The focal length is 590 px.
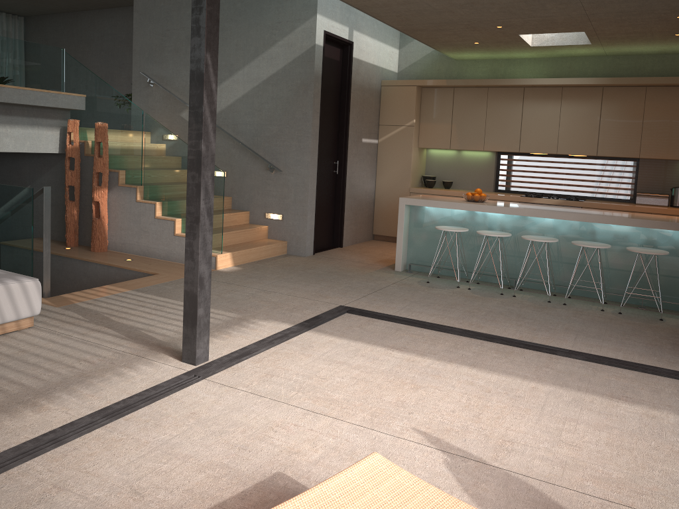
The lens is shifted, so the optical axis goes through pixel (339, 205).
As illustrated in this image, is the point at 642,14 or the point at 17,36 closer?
the point at 642,14

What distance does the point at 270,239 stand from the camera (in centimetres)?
796

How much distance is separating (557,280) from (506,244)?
2.16ft

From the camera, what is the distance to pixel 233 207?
8.30 meters

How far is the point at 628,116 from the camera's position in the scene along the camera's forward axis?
7.86 m

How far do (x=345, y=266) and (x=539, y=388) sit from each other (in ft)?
12.2

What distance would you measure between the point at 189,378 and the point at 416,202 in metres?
4.00

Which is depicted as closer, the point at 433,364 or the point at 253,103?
the point at 433,364

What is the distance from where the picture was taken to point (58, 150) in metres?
7.61

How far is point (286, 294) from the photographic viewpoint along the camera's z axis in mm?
5723

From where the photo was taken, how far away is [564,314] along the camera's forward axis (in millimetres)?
5522

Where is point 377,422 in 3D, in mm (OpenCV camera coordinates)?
(206, 1172, 3160)

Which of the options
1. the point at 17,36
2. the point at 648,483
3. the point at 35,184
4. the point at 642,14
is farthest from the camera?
the point at 17,36

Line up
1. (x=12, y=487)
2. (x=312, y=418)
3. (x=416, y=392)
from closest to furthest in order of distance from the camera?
(x=12, y=487) → (x=312, y=418) → (x=416, y=392)

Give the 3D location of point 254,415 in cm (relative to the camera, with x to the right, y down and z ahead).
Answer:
(-46, 114, 316)

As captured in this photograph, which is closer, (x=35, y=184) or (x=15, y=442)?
(x=15, y=442)

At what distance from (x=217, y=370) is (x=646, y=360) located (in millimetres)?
3102

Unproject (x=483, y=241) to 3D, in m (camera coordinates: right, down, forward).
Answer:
(1.55, 0.39, 6.34)

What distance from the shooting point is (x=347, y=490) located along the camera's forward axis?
203 cm

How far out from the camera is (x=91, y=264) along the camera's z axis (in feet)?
22.5

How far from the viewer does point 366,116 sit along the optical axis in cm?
896

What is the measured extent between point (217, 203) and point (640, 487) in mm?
5084

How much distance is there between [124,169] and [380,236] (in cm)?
412
